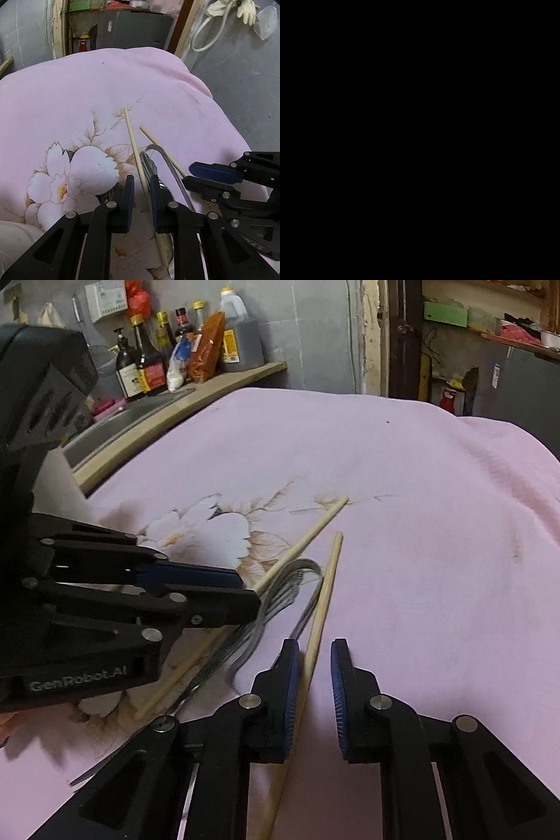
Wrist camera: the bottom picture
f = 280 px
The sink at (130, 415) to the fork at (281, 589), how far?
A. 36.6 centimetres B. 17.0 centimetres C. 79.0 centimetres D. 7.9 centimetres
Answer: C
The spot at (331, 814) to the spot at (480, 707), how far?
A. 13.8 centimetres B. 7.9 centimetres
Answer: B
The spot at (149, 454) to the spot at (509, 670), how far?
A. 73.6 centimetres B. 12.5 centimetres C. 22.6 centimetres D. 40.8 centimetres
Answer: D
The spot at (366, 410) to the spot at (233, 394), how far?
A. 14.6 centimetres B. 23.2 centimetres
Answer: B
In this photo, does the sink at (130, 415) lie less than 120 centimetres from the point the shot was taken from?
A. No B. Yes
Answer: B
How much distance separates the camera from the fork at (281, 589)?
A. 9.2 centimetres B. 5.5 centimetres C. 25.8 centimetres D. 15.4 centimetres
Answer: D
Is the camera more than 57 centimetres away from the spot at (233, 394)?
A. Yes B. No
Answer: B
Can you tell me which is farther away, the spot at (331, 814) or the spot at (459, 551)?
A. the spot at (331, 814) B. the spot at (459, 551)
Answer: B
